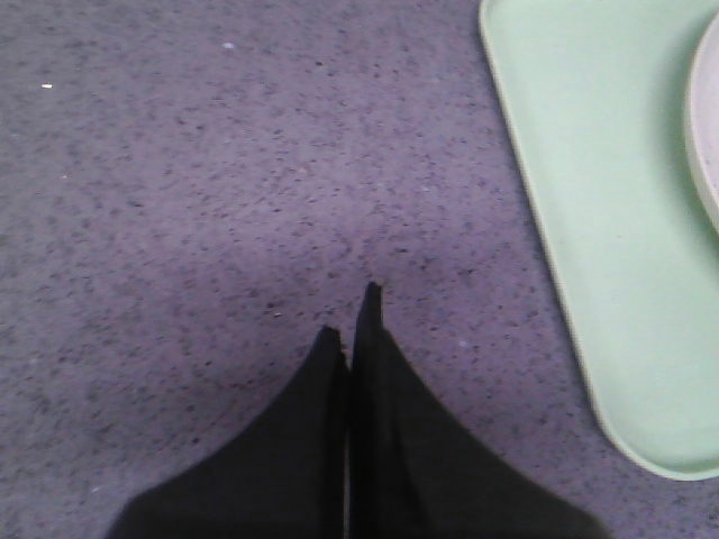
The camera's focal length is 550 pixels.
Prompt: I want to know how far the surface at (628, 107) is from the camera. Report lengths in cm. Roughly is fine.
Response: 30 centimeters

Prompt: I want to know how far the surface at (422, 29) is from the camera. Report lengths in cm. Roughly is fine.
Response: 31 centimeters

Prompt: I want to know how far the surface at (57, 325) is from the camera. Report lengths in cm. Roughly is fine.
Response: 24 centimeters

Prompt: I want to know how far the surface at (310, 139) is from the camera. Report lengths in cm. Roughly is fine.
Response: 28 centimeters

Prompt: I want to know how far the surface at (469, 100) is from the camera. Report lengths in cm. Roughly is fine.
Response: 30 centimeters

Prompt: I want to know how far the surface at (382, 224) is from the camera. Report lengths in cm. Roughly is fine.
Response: 27 centimeters

